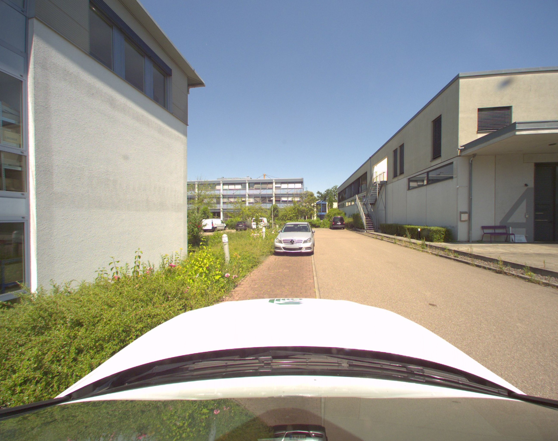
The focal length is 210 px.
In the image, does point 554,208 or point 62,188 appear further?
point 554,208

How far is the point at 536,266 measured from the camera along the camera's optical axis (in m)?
5.60

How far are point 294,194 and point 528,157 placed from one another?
36.0 metres

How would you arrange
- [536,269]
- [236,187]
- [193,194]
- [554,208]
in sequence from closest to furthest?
1. [536,269]
2. [554,208]
3. [193,194]
4. [236,187]

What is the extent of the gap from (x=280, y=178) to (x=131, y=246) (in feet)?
136

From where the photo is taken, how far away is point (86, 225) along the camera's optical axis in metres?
5.98

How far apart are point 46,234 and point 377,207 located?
22.9 m

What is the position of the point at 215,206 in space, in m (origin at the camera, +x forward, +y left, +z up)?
(47.64, 15.31, 2.93)

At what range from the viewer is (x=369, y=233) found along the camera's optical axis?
20.1 metres

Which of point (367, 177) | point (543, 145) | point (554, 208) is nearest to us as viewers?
point (543, 145)

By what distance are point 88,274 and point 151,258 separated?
2339 millimetres

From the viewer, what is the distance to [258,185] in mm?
49730

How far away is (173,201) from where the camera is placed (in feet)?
31.4

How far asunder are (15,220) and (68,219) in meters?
0.92

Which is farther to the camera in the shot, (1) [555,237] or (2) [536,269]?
(1) [555,237]

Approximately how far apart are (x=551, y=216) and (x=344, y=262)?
13.1 meters

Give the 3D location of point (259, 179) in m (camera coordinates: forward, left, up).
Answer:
(48.87, 5.52, 9.27)

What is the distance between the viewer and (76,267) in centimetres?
575

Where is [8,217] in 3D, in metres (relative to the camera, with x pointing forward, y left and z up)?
(4.57, 6.02, 0.04)

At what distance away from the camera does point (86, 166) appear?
19.5 ft

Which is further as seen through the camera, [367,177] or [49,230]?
[367,177]

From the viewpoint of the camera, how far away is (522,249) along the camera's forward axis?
897 cm

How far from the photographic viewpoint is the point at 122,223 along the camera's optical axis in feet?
23.2
